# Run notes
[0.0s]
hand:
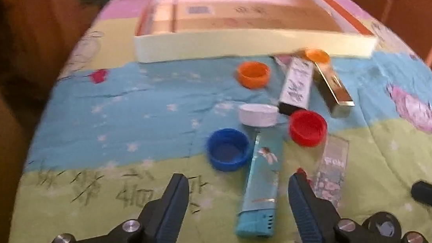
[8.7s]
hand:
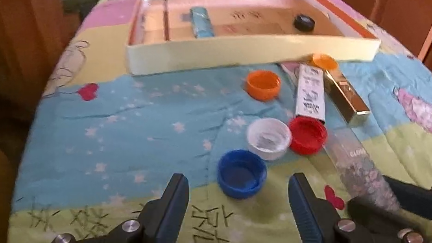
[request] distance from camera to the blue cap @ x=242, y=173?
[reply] Around 15.2 centimeters.
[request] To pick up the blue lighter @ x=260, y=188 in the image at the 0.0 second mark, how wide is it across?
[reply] Roughly 2.1 centimeters.
